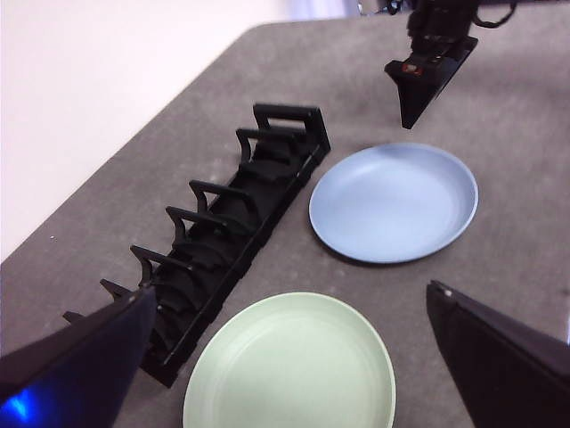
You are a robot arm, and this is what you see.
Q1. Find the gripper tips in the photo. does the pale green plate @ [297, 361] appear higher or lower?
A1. lower

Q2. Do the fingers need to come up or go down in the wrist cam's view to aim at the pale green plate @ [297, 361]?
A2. down

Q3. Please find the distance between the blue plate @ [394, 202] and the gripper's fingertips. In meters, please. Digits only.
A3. 0.405

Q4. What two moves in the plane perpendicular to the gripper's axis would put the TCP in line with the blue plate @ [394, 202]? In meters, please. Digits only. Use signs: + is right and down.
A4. 0.131, 0.094

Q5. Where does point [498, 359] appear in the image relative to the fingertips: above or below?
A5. below

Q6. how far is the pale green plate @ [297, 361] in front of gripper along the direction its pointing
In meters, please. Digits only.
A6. 0.214

